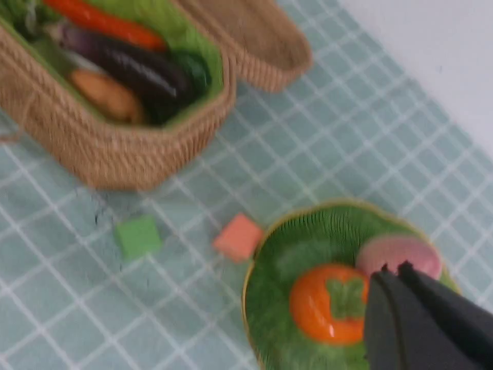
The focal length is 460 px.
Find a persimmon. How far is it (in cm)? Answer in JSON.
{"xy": [329, 289], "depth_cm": 43.5}
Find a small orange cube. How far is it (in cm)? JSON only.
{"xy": [236, 242], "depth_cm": 45.6}
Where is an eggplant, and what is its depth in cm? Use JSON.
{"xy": [142, 70], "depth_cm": 41.9}
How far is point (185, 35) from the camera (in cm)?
43.9
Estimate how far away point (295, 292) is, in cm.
44.5
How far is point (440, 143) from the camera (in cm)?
62.1
